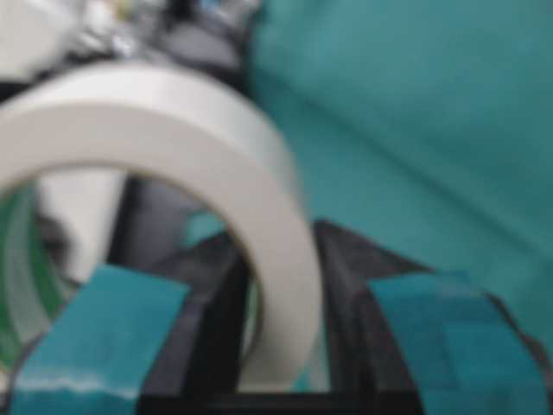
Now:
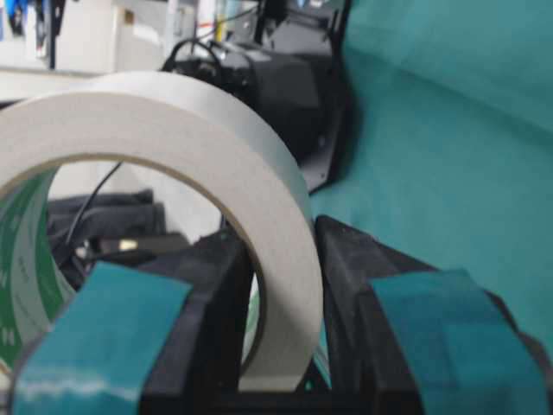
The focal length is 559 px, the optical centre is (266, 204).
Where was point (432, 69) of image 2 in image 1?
[333, 101]
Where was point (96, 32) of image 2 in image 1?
out of view
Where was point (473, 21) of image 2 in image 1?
[376, 62]
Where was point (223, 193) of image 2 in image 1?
moved
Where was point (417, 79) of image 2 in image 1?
[319, 108]
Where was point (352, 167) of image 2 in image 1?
hidden
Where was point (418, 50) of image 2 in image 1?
[322, 80]
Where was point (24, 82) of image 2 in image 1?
out of view
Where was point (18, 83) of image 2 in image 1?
out of view
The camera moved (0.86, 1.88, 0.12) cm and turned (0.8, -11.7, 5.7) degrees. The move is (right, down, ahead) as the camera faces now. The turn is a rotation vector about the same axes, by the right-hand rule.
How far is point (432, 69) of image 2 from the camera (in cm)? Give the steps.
In image 1: (333, 101)
Lens distortion: small
Corrected for the turn = (333, 101) rotated by (-0.8, 11.7, -5.7) degrees = (442, 92)
Parallax in y = 92 - 69 = 23 px
Pixels from centre = 92 - 204 = -112 px
Depth = (focal length × move down - pixels from centre × move ahead) / parallax = (559 × 1.88 - (-112) × 0.12) / 23 = (1050.92 - (-13.44)) / 23 = 1064.36 / 23 = 46.3 cm
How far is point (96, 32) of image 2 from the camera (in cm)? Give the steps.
In image 1: out of view, so can't triangulate
Estimated depth ≈ 422.6 cm
